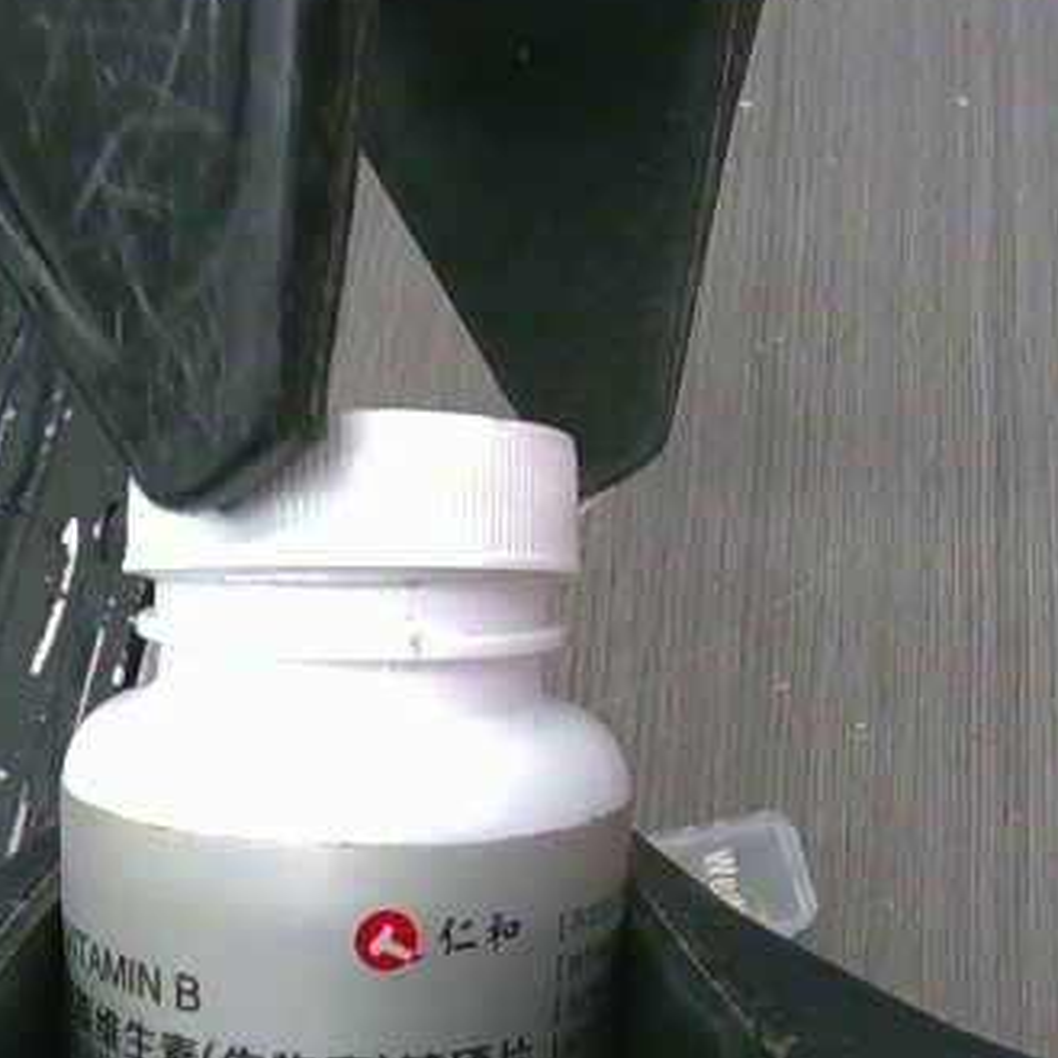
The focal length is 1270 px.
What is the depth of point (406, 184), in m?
0.155
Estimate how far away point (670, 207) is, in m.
0.140
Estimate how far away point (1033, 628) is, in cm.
32.6
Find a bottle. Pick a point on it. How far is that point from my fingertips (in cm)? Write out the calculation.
Where the fingertips would meet: pixel (343, 838), depth ~ 14.9 cm
Bottle: pixel (342, 979), depth ~ 9.1 cm
Ahead = object depth - fingertip depth = 9.1 - 14.9 = -5.8 cm
Right of the fingertips ~ 0.1 cm
Down from the fingertips ~ 0.3 cm
Straight-line distance = sqrt(ahead**2 + right**2 + down**2) = sqrt((-5.8)**2 + 0.1**2 + 0.3**2) = 5.8 cm
